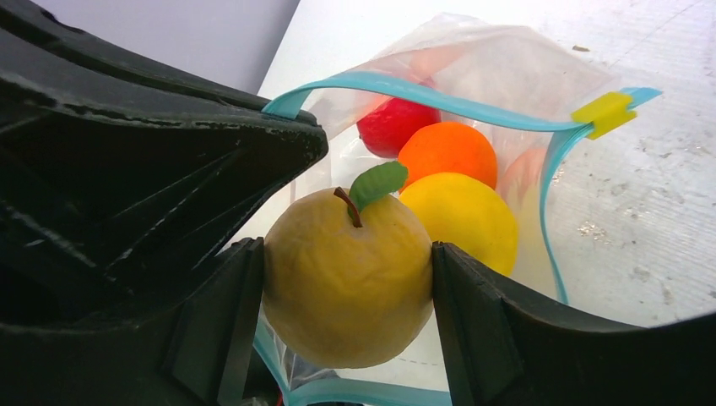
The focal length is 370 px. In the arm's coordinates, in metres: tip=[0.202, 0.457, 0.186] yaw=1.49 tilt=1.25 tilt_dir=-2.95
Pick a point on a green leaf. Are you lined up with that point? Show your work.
Green leaf: pixel (377, 183)
Where the gripper would land if lowered vertically: (347, 247)
Gap right in the image ≈ 0.020 m
Gap up in the image ≈ 0.021 m
Image right, in the arm's axes = (cos(yaw), sin(yaw)) = (cos(1.49), sin(1.49)) = (0.081, 0.997)
Image up, in the arm's axes = (-sin(yaw), cos(yaw)) = (-0.997, 0.081)
Move = gap right * image right + gap up * image up = 0.020 * (0.081, 0.997) + 0.021 * (-0.997, 0.081) = (-0.019, 0.022) m
Goal = tip + move = (0.202, 0.457) + (-0.019, 0.022) = (0.183, 0.479) m
Length of the move = sqrt((-0.019)^2 + 0.022^2) = 0.029 m
Lined up (within 0.02 m)? 0.029 >= 0.02, so no
